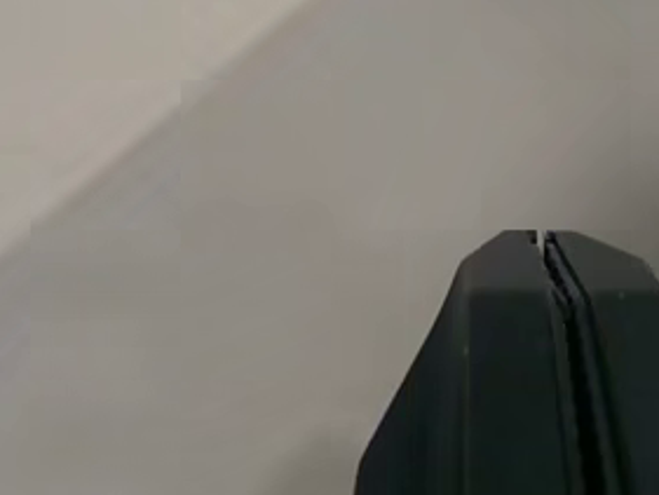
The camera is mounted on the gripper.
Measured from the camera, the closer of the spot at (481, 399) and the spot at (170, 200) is the spot at (481, 399).
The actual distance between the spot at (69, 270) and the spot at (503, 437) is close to 22.6 cm.
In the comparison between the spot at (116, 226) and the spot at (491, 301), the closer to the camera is the spot at (491, 301).
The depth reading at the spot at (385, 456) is 6.7 cm.
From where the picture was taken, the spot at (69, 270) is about 27.3 cm away.
